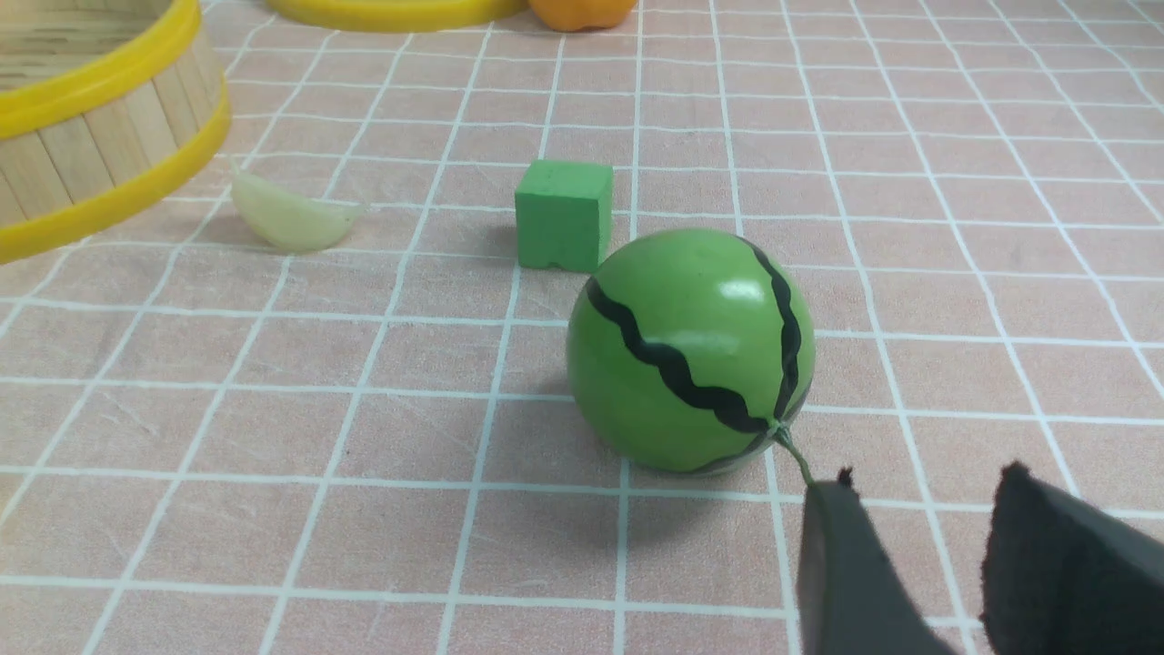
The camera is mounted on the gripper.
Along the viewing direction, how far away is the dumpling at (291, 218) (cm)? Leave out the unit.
35.4
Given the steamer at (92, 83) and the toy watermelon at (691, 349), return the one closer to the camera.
toy watermelon
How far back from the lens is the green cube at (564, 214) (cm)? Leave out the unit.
33.0
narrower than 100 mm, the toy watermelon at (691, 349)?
Yes
